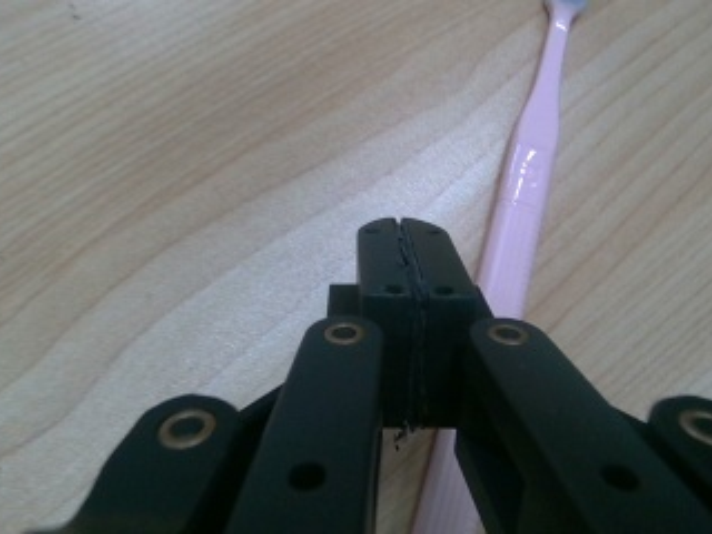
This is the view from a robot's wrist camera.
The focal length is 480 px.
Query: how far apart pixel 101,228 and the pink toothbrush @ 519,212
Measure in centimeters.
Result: 10.9 centimeters.
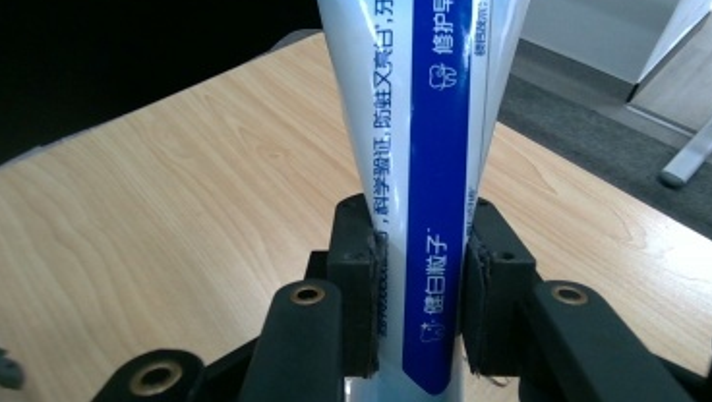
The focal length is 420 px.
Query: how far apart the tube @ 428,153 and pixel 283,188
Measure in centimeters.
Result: 31.5 centimeters.
